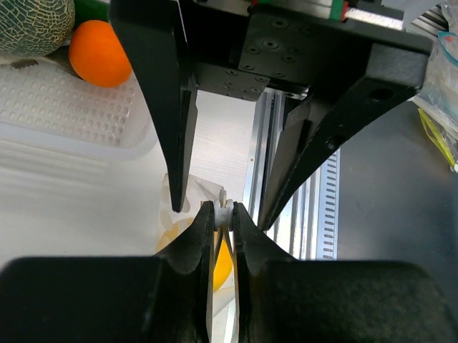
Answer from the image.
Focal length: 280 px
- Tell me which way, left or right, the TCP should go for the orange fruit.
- Left
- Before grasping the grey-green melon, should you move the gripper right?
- No
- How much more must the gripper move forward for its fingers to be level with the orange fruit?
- 23.0 cm
